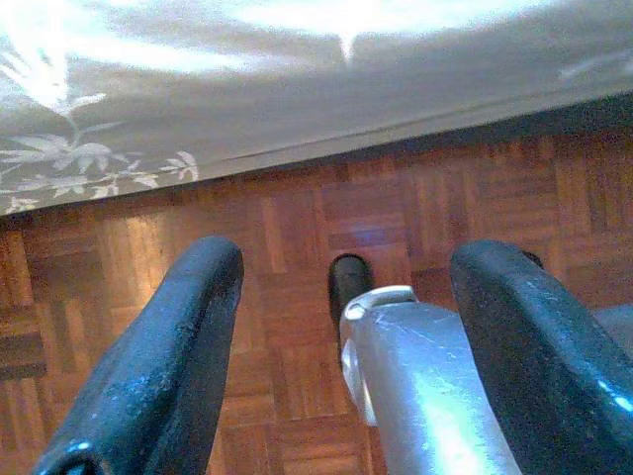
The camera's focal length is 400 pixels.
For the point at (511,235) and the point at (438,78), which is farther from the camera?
I think the point at (511,235).
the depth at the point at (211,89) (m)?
Its depth is about 0.276 m.
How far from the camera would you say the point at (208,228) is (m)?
Approximately 0.659 m.
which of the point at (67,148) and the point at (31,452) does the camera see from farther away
The point at (31,452) is farther.
